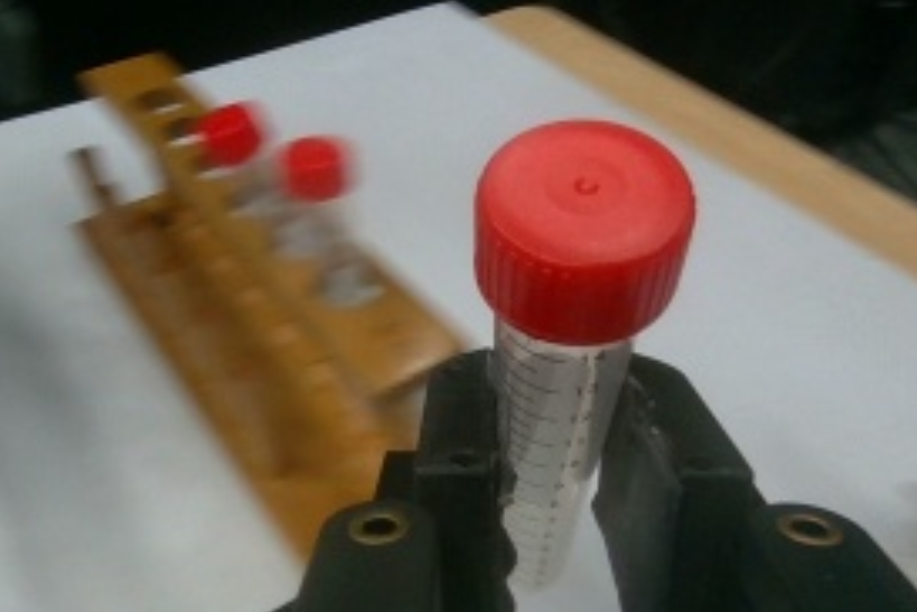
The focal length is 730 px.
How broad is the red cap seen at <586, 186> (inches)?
0.6 in
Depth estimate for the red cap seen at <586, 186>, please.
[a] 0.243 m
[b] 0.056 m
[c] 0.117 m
b
